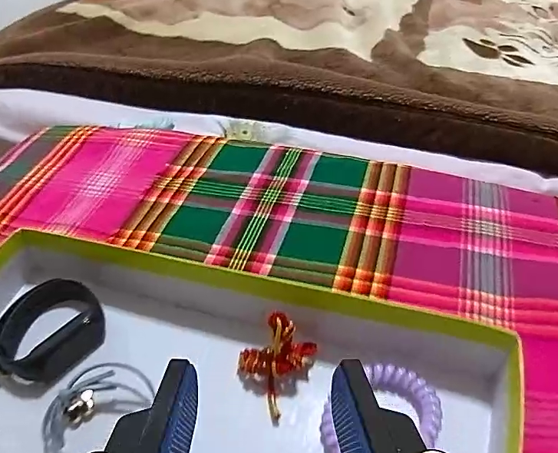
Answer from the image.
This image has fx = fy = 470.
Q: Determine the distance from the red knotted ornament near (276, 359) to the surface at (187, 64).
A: Close to 0.415m.
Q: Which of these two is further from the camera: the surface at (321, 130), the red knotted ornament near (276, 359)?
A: Looks like the surface at (321, 130).
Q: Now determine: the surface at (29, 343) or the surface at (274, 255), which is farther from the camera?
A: The surface at (274, 255) is more distant.
